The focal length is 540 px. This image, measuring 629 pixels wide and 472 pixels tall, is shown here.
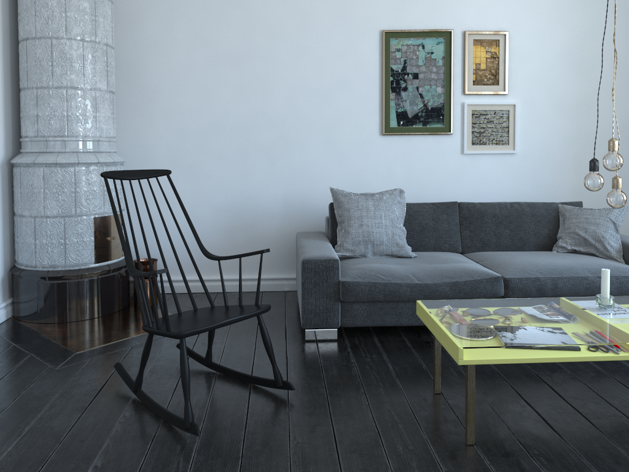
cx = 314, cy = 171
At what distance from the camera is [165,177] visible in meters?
4.15

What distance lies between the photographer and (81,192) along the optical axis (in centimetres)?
350

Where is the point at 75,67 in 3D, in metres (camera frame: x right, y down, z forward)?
(-1.55, -0.67, 3.50)

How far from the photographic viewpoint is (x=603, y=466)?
1.88m

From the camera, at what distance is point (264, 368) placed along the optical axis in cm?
273

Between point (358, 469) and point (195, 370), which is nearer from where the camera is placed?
point (358, 469)

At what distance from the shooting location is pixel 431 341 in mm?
3104

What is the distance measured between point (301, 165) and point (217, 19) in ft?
4.20

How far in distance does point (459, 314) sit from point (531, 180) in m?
7.07

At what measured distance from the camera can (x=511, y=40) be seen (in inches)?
168

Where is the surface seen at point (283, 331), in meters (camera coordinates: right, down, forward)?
(-0.19, 0.97, 3.29)

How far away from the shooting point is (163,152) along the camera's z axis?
414 centimetres

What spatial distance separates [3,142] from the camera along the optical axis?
3.54 m

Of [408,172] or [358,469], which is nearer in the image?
[358,469]

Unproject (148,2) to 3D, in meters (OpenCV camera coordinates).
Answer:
(-1.26, -1.28, 4.09)

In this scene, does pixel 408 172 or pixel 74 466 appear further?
pixel 408 172

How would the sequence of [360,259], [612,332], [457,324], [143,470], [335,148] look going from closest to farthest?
[143,470], [360,259], [335,148], [612,332], [457,324]

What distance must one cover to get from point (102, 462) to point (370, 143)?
2.89m

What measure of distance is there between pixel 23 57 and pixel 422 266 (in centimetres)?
290

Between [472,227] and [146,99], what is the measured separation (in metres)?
2.61

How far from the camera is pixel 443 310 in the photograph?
10.9 m

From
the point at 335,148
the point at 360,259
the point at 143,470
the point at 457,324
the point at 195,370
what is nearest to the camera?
the point at 143,470

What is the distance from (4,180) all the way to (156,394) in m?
1.97
